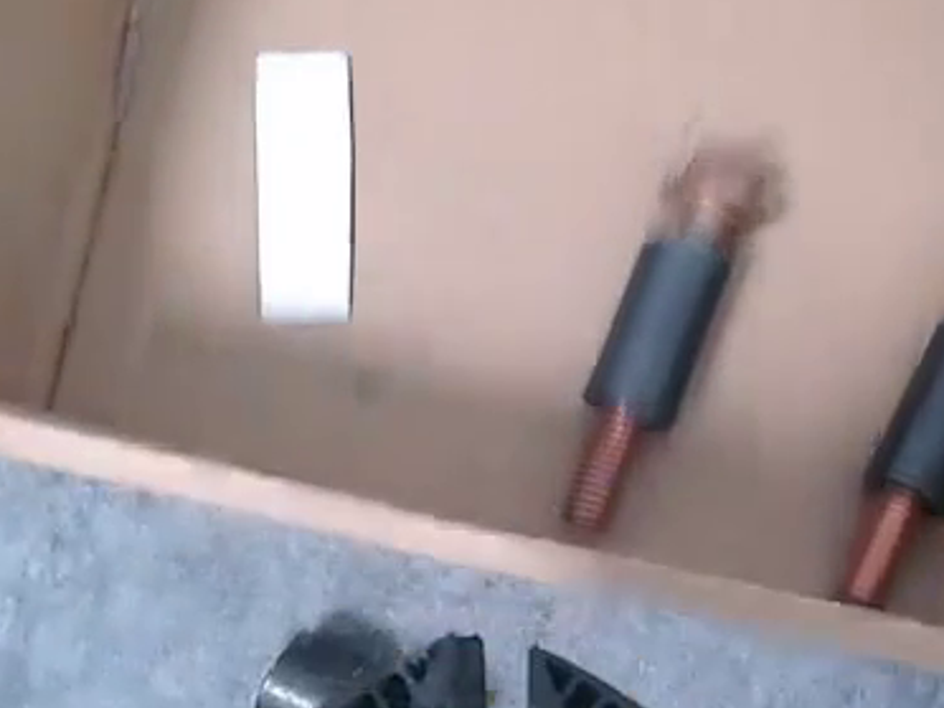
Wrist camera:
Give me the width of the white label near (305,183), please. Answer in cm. approx. 1.9 cm
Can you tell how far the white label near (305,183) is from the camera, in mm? approx. 223 mm
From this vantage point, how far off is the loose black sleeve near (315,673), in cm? approx. 20.0 cm
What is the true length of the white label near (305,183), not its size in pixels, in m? approx. 0.053 m
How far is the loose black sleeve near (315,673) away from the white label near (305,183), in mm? approx. 94 mm
